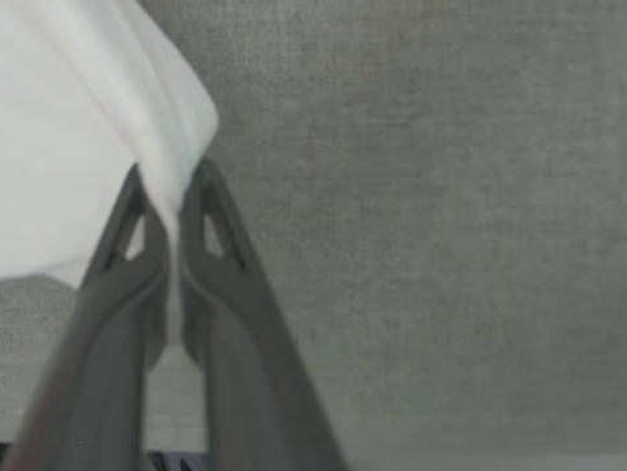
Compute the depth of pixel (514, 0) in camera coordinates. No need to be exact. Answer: 142 mm
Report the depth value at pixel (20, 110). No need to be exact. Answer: 131 mm
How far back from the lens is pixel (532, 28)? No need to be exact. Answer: 144 mm
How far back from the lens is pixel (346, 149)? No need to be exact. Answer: 147 mm
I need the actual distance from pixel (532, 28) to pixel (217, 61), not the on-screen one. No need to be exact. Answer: 68 mm
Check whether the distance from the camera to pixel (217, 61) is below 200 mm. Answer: yes
